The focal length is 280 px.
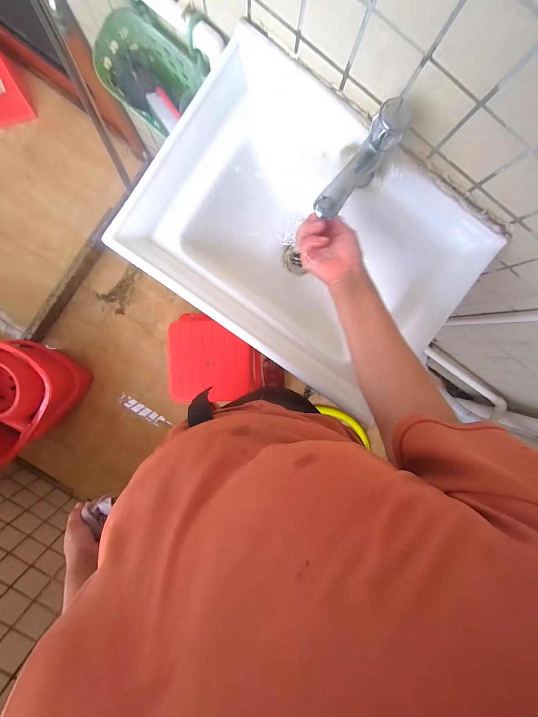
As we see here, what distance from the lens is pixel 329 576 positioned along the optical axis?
0.404 feet

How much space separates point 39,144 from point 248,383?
129.9 centimetres

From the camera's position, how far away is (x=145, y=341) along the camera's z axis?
1.209 meters

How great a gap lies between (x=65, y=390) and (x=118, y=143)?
0.958 meters

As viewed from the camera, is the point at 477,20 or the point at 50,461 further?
the point at 50,461

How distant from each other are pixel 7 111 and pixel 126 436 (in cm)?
133.9

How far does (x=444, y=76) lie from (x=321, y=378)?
386 mm

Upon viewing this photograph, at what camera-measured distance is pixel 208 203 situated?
0.460m

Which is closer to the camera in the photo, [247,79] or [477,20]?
[477,20]

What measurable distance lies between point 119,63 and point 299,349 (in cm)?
62.7

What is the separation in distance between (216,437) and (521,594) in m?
0.219

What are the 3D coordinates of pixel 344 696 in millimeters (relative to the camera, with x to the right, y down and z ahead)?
(25, 113, 94)

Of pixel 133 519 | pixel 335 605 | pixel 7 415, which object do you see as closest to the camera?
pixel 335 605

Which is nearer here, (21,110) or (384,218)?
(384,218)

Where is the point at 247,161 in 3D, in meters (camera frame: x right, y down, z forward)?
(-0.034, -0.317, 0.452)

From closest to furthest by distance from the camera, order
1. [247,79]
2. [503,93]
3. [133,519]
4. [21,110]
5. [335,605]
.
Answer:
1. [335,605]
2. [133,519]
3. [503,93]
4. [247,79]
5. [21,110]

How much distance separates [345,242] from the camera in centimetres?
37.6

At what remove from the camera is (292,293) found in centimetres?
58.7

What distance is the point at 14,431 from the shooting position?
0.915 metres

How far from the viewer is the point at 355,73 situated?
1.194ft

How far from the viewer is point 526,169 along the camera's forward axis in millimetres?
343

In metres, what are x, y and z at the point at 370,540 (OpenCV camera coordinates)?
(0.048, 0.085, 0.132)

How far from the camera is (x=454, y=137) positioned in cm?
36.4
